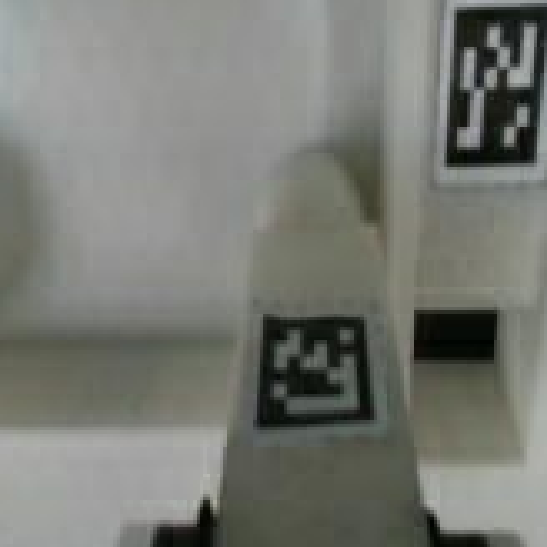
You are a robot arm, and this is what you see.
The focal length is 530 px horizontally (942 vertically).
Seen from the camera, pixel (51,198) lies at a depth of 6.2 inches.
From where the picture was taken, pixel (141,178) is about 6.1 inches away.
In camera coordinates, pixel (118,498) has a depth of 5.9 inches.
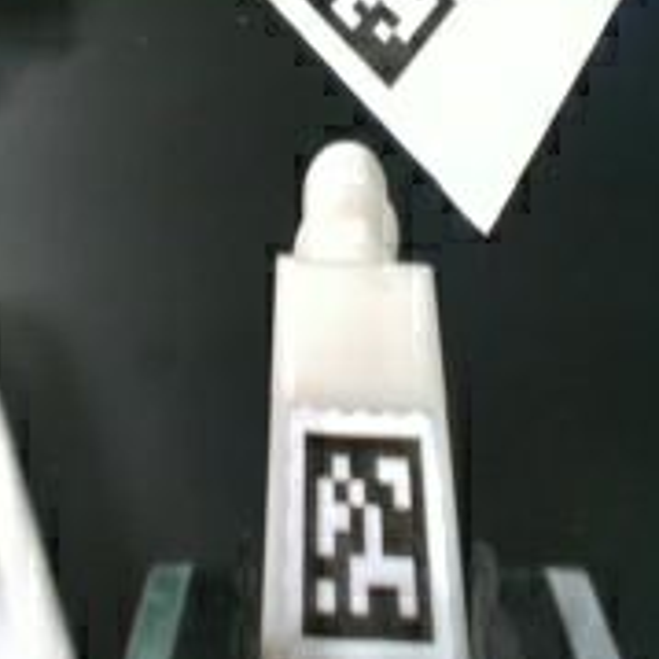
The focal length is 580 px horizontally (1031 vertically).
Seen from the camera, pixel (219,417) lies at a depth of 6.4 inches.
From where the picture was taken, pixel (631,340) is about 7.3 inches away.
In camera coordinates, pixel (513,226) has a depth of 7.9 inches.
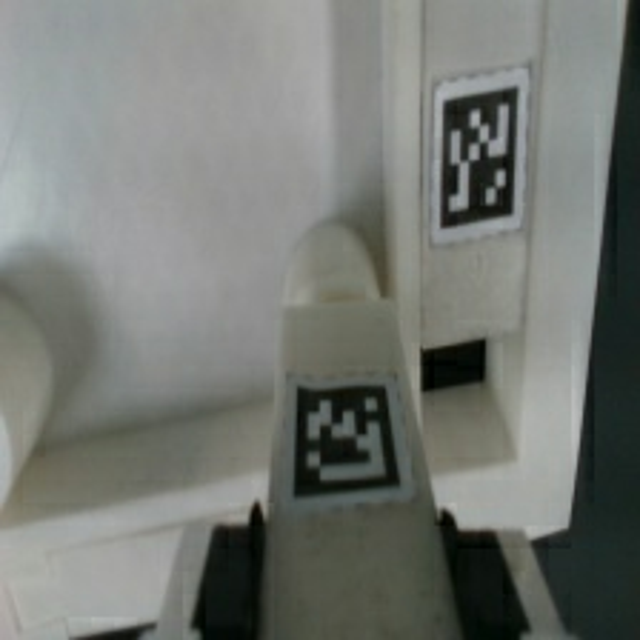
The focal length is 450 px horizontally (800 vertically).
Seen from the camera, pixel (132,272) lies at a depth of 6.0 inches.
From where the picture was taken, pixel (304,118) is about 5.6 inches away.
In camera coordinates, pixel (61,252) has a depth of 5.9 inches.
